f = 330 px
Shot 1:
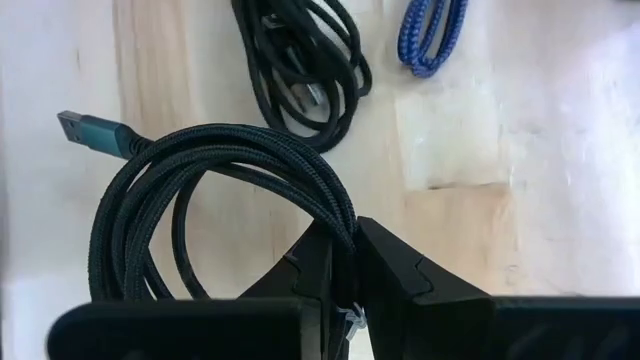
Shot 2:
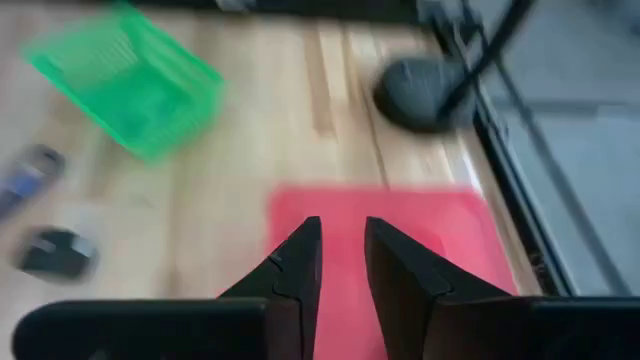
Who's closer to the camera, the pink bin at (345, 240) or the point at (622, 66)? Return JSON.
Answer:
{"estimate": "pink bin at (345, 240)"}
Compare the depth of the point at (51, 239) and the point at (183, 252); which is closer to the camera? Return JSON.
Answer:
{"estimate": "point at (51, 239)"}
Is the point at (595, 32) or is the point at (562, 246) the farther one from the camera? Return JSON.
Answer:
{"estimate": "point at (595, 32)"}
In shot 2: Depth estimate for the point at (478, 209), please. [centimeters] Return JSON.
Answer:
{"estimate_cm": 31.8}
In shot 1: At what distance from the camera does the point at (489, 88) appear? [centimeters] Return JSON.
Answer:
{"estimate_cm": 13.9}
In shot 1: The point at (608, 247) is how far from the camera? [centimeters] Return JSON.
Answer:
{"estimate_cm": 13.1}
